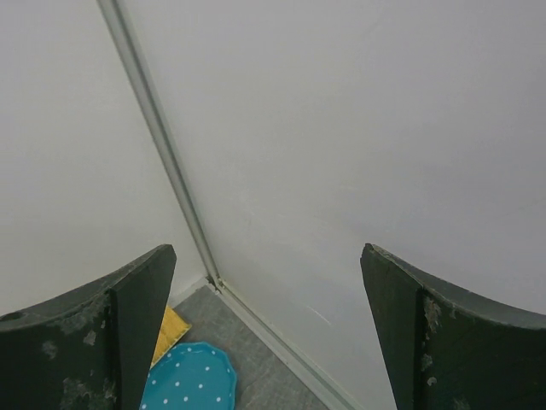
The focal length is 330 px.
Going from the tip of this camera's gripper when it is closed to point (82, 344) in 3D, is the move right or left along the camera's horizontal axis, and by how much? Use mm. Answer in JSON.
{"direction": "left", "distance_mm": 42}

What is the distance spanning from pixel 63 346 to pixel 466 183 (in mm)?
252

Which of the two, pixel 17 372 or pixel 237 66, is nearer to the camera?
pixel 17 372

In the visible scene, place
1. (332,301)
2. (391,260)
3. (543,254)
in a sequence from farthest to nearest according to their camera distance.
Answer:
(332,301) → (543,254) → (391,260)

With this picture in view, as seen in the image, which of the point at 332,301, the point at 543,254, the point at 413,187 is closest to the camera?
the point at 543,254

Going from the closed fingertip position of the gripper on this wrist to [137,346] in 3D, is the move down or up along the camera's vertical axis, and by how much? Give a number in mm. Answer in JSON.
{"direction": "down", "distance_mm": 26}

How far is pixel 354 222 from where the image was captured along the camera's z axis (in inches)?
13.74

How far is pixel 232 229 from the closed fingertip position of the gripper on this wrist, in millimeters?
474

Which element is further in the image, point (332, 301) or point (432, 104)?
point (332, 301)

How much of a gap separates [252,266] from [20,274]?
39.8 centimetres

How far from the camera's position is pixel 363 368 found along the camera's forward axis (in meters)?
0.495

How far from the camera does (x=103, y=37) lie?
511 millimetres

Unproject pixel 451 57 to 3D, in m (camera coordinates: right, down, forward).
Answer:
(0.112, -0.091, 0.204)

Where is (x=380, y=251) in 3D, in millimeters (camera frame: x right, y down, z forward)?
(43, 18, 130)

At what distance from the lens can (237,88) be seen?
38.8 cm

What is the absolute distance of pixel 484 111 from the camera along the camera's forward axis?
20.5 cm

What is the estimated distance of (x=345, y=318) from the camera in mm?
462

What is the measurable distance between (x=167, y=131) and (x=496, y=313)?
609mm

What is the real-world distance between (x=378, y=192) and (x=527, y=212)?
113mm

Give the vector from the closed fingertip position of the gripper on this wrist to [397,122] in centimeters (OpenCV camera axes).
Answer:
(9.8, -8.4, 10.5)

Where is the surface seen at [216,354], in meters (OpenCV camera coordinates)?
(-0.108, 0.291, 0.653)

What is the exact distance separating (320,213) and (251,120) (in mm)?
138

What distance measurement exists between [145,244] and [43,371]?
2.226 feet

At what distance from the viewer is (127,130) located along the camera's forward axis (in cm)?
59.0

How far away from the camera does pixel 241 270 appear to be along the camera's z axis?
690mm

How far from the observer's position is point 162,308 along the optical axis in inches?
5.26
